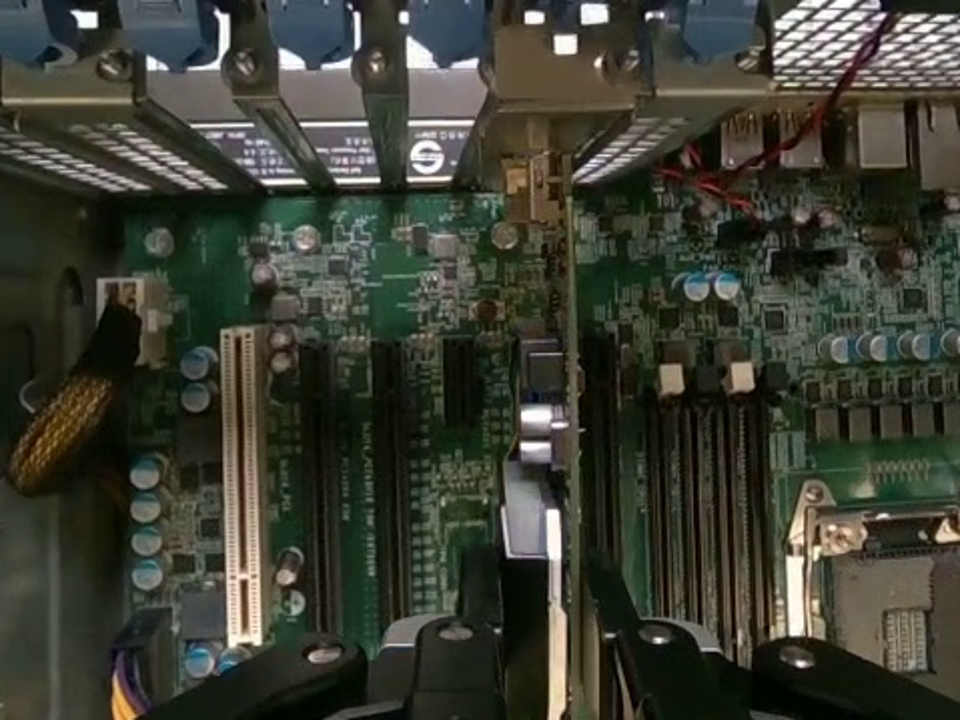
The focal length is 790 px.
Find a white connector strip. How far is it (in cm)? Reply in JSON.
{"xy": [241, 480], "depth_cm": 21.8}
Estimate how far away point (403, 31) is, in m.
0.123
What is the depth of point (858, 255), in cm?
24.7
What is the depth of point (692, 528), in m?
0.236
